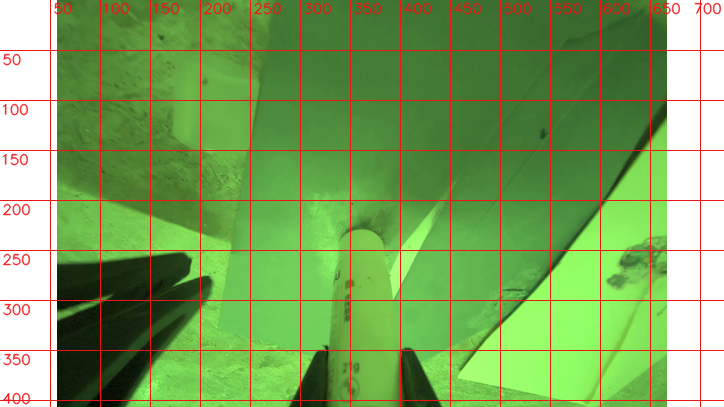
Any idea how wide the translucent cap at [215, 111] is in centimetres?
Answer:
3.3
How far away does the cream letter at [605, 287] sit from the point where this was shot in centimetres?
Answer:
14.0
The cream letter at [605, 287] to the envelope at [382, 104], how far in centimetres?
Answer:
14.9
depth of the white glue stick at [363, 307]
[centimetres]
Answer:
9.1
